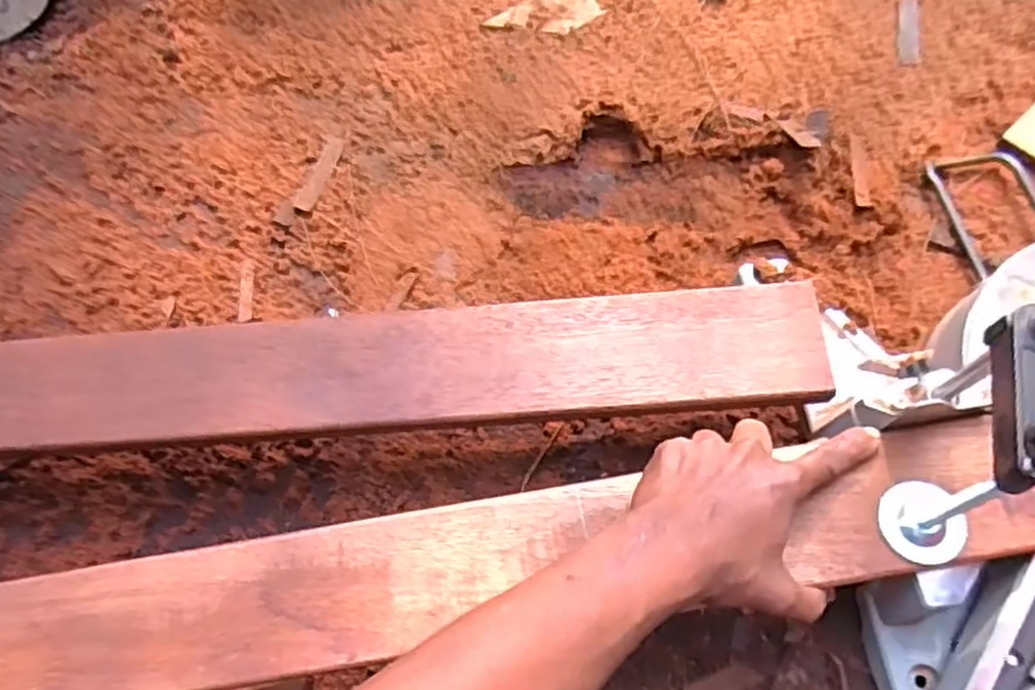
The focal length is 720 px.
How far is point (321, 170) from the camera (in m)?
0.67
